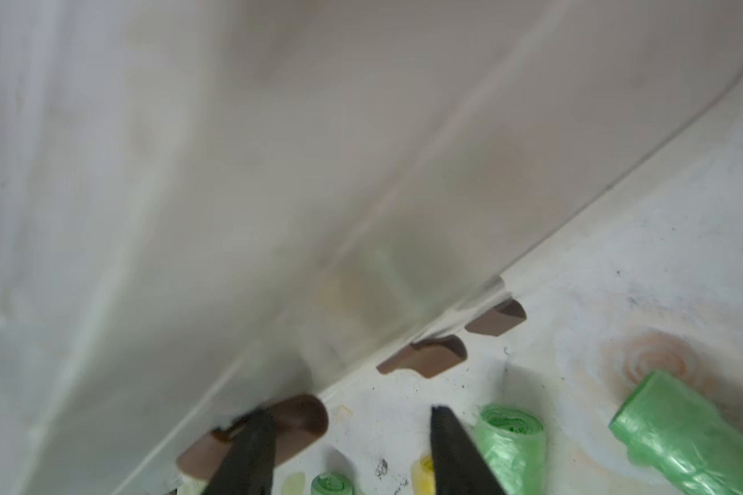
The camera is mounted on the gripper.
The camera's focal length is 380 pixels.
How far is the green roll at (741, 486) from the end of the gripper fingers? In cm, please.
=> 18 cm.
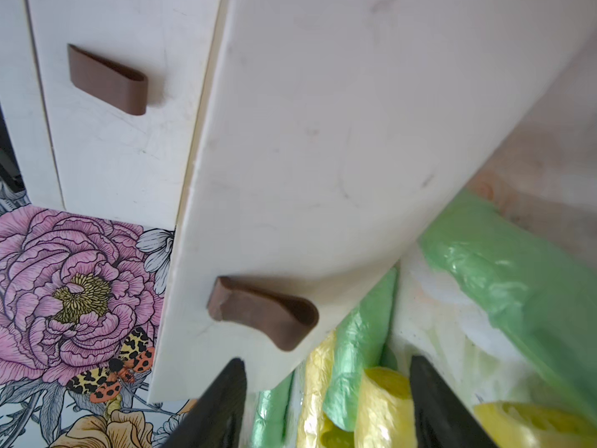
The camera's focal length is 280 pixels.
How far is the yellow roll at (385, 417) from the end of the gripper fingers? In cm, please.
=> 9 cm.
